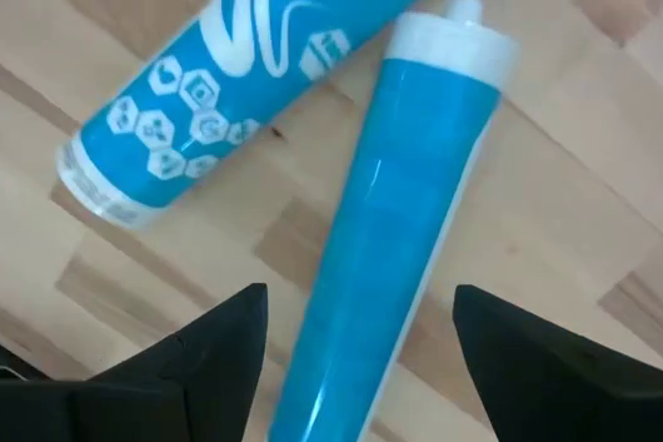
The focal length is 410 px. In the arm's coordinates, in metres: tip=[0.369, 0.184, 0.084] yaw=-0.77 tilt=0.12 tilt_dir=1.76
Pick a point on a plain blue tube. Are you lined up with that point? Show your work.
Plain blue tube: pixel (390, 214)
Spot straight below the gripper: (363, 235)
Error right in the picture ≈ 0.010 m
Error up in the picture ≈ 0.008 m
Picture right, in the arm's axes = (cos(yaw), sin(yaw)) = (cos(-0.77), sin(-0.77)) = (0.718, -0.696)
Picture up, in the arm's axes = (-sin(yaw), cos(yaw)) = (0.696, 0.718)
Move = error right × picture right + error up × picture up = 0.010 × (0.718, -0.696) + 0.008 × (0.696, 0.718) = (0.013, -0.001) m
New position = tip + move = (0.369, 0.184) + (0.013, -0.001) = (0.382, 0.183) m
Length of the move = √(0.013² + (-0.001)²) = 0.013 m
Lined up (within 0.02 m)? 0.013 < 0.02, so yes
